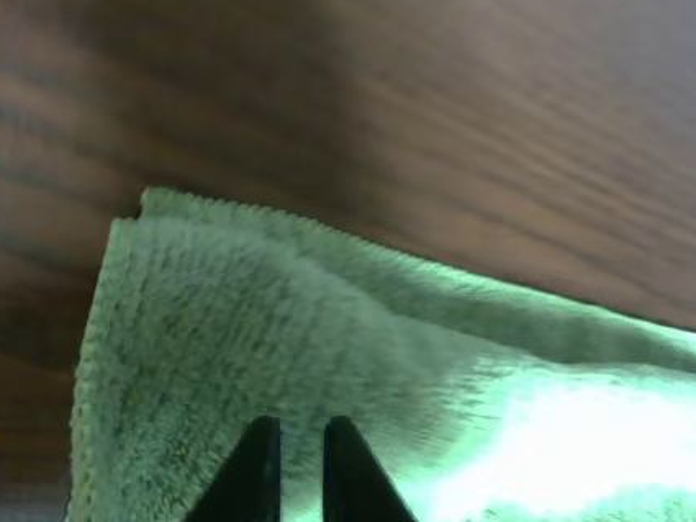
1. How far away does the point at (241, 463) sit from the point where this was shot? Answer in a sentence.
I'd estimate 2.9 inches.
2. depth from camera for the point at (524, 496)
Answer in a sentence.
I'd estimate 6.2 inches.
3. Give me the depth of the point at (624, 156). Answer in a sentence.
It's 8.1 inches away.
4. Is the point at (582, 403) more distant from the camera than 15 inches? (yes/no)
no
